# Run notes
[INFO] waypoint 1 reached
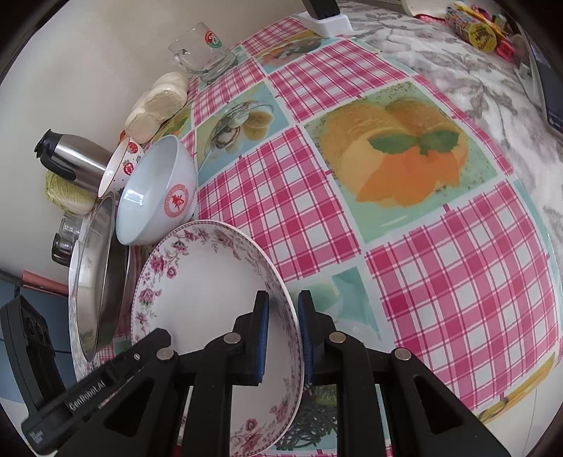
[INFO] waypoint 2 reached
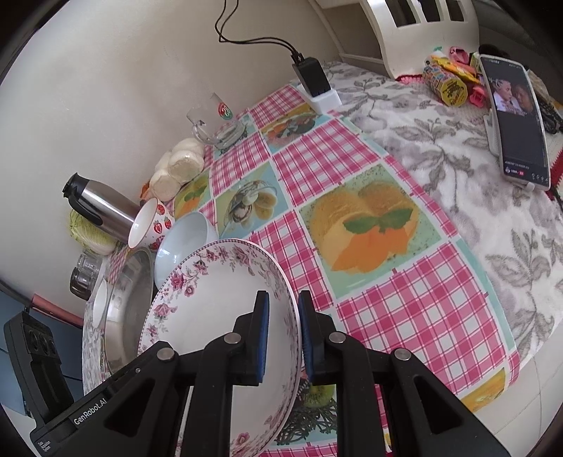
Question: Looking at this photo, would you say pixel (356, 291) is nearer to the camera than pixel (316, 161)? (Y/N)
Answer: Y

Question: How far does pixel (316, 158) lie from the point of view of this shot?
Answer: About 27.7 cm.

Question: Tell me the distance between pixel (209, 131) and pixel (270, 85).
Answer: I get 27.4 cm.

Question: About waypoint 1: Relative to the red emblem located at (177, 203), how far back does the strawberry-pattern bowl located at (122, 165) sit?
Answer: The strawberry-pattern bowl located at (122, 165) is farther by 8.0 cm.

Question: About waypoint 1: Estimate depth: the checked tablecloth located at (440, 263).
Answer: I'd say 9.6 cm.

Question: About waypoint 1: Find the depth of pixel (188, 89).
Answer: I'd say 35.0 cm.

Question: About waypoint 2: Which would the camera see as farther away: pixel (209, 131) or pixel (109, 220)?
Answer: Pixel (109, 220) is the more distant one.

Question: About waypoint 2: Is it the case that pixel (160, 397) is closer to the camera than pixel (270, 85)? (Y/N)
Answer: Y

